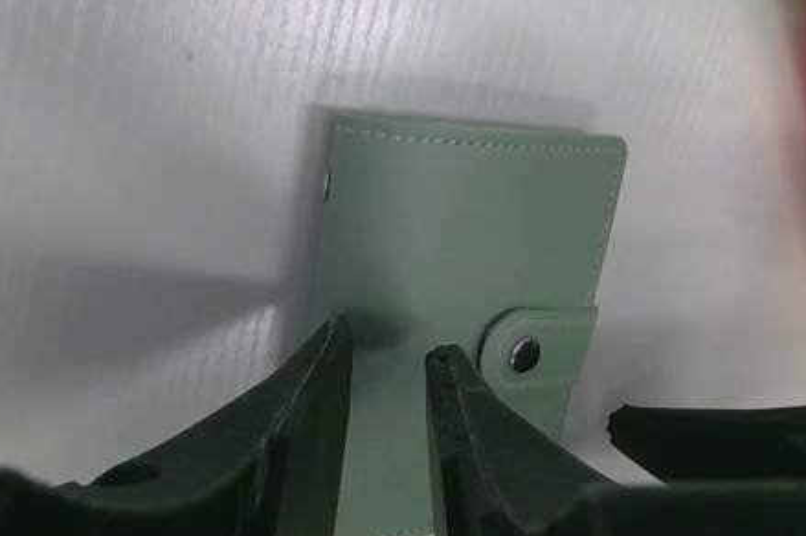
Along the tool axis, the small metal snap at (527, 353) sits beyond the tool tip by 0.6 inches.
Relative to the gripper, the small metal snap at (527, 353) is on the right.
